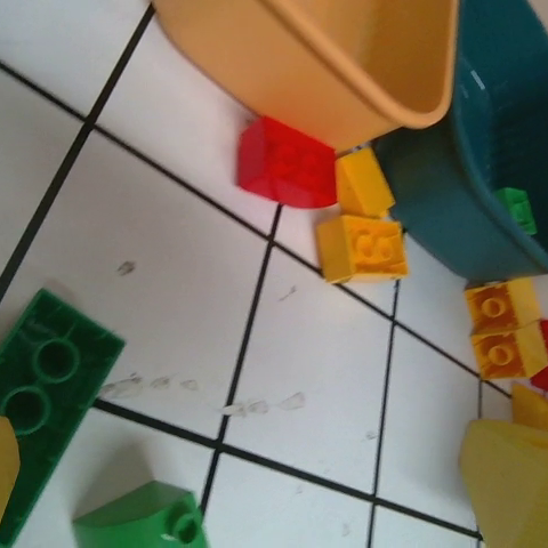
Input: How far does the TCP still need to travel forward to reach the level of the rounded green lego near x=143, y=525?
Output: approximately 1.7 cm
Input: Could you tell me how far to the left or right the flat green lego near x=29, y=400 is from the fingers?
Output: left by 6.1 cm
Input: Tell me the along-axis distance from the gripper's tips to the flat green lego near x=29, y=400.
Output: approximately 3.2 cm
Input: For alignment with the rounded green lego near x=143, y=525, is a rightward move of the end effector required?
Output: no
Input: How much higher or lower than the tool line is the rounded green lego near x=143, y=525, as seen by the wrist camera?
Output: down by 5.3 cm
